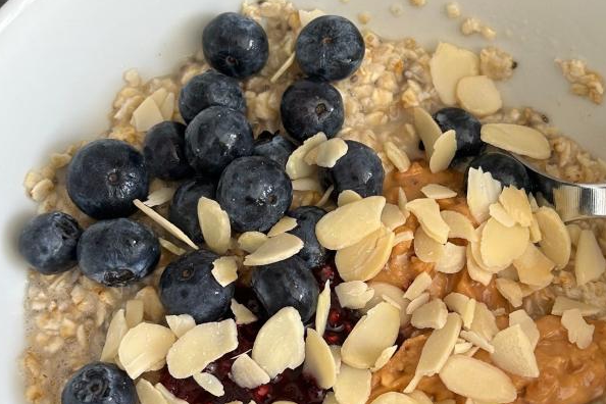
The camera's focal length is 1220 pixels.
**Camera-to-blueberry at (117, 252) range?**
21.9 centimetres.

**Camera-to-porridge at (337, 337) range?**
22.6 centimetres.

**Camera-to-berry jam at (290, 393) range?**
22.4 centimetres.

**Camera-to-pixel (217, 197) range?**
22.3 centimetres.

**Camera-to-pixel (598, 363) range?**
22.1 centimetres.

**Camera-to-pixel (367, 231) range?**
22.3 centimetres.

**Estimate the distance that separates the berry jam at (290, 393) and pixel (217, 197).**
3.8 centimetres.

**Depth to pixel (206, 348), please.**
21.9 centimetres.

